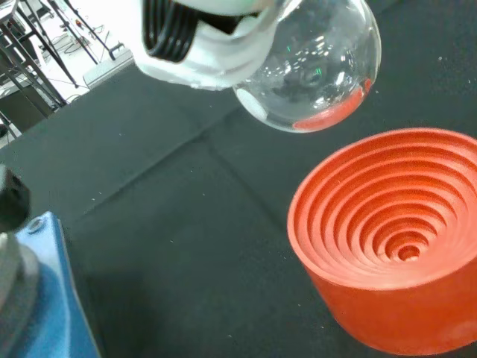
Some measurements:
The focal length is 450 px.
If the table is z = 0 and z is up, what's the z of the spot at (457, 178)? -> Roughly 0.040 m.
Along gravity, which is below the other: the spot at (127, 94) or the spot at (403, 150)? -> The spot at (127, 94).
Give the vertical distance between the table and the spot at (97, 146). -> Roughly 0.000 m.
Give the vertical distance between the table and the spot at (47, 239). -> Roughly 0.059 m.
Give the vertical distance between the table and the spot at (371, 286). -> Roughly 0.049 m.
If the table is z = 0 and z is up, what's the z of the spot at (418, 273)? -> Roughly 0.047 m.
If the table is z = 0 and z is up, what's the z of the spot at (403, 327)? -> Roughly 0.023 m.
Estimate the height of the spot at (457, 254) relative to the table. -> Roughly 0.047 m.
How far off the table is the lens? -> Roughly 0.198 m.
